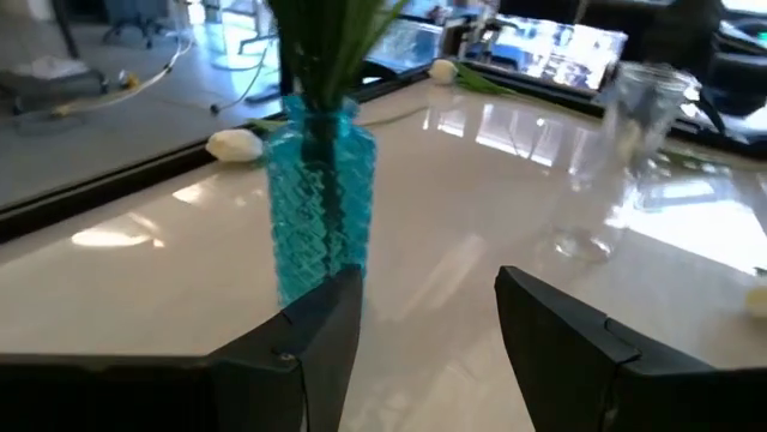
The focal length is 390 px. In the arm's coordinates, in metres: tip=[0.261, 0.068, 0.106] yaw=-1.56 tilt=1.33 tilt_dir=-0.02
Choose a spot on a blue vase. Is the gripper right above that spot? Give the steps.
Blue vase: at (320, 149)
Going straight down, the gripper lands: below the picture
Offset right in the picture ≈ -0.036 m
Offset up in the picture ≈ 0.049 m
Picture right, in the arm's axes = (cos(yaw), sin(yaw)) = (cos(-1.56), sin(-1.56)) = (0.011, -1.000)
Picture up, in the arm's axes = (-sin(yaw), cos(yaw)) = (1.000, 0.011)
Move = offset right × picture right + offset up × picture up = -0.036 × (0.011, -1.000) + 0.049 × (1.000, 0.011) = (0.049, 0.037) m
New position = tip + move = (0.261, 0.068) + (0.049, 0.037) = (0.310, 0.105) m
Distance to move = √(0.049² + 0.037²) = 0.061 m
Lined up (within 0.02 m)? 0.061 ≥ 0.02, so no
